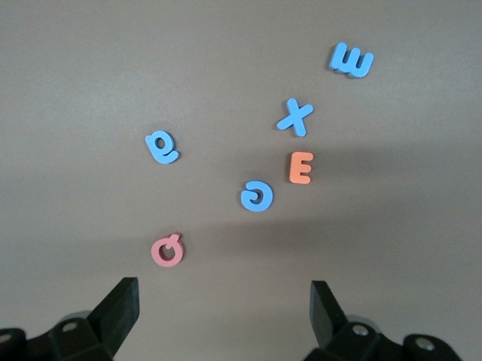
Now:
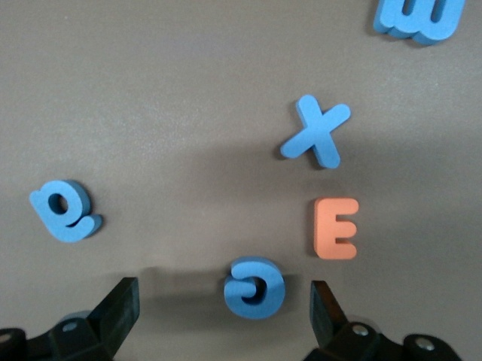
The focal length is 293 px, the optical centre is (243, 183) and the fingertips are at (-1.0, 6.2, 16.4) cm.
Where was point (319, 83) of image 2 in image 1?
[299, 92]
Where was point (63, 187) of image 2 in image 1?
[163, 134]
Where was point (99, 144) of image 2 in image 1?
[182, 113]
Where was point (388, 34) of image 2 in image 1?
[335, 71]
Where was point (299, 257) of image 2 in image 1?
[281, 182]
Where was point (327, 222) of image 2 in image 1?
[296, 164]
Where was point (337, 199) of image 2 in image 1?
[303, 152]
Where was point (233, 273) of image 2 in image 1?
[246, 186]
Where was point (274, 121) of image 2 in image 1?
[274, 109]
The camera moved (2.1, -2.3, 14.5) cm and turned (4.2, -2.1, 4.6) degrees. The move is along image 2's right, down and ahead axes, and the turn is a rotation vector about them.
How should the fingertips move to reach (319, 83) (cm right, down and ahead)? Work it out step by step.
Same point in image 1: (299, 92)
Lens distortion: small
Without the rotation = (299, 92) rotated by (-4.2, 2.1, -4.6) degrees = (302, 110)
Parallax in y = 110 - 83 = 27 px
Pixels from centre = 110 - 183 = -73 px
Depth = (focal length · move down - pixels from centre · move ahead) / parallax = (293 · (-2.3) - (-73) · 14.5) / 27 = (-673.9 - (-1058.5)) / 27 = 384.6 / 27 = 14.2 cm
Right of the camera = (x - centre x) · depth / focal length = (319 - 243) · 14.2 / 293 = 3.7 cm
Down from the camera = (y - centre y) · depth / focal length = (83 - 183) · 14.2 / 293 = -4.8 cm
From the fingertips = (right, down, depth) - fingertips = (3.7, -4.8, 14.2) - (-1.0, 6.2, 16.4) = (4.7, -11.0, -2.2) cm
Is that point where the fingertips would close? no
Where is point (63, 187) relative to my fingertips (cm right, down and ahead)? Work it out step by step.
Same point in image 1: (163, 134)
Lens distortion: small
Without the rotation = (163, 134) rotated by (-4.2, 2.1, -4.6) degrees = (172, 162)
Parallax in x = 172 - 63 = 109 px
Pixels from centre = 172 - 243 = -71 px
Depth = (focal length · move right - pixels from centre · move ahead) / parallax = (293 · 2.1 - (-71) · 14.5) / 109 = (615.3 - (-1029.5)) / 109 = 1644.8 / 109 = 15.1 cm
Right of the camera = (x - centre x) · depth / focal length = (63 - 243) · 15.1 / 293 = -9.3 cm
Down from the camera = (y - centre y) · depth / focal length = (187 - 183) · 15.1 / 293 = 0.2 cm
From the fingertips = (right, down, depth) - fingertips = (-9.3, 0.2, 15.1) - (-1.0, 6.2, 16.4) = (-8.3, -6.0, -1.3) cm
Is that point where the fingertips would close? no
